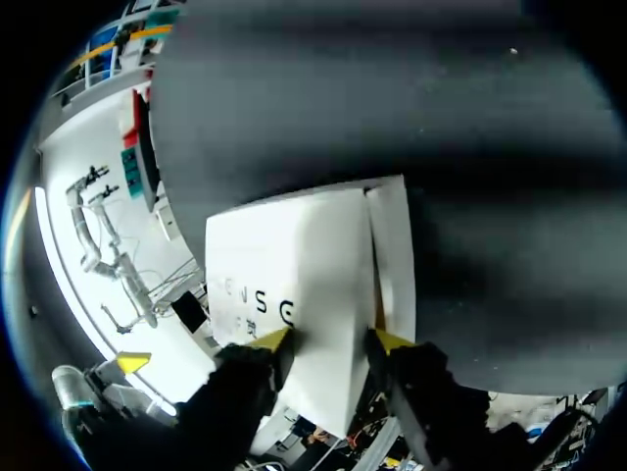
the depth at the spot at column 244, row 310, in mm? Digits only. 156
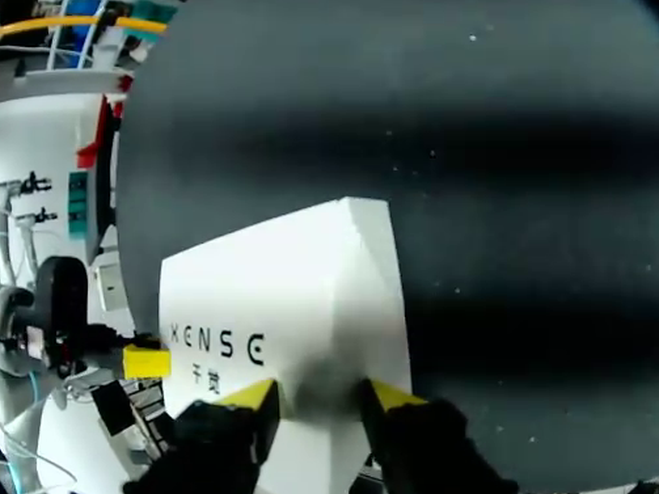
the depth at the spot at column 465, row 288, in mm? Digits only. 123
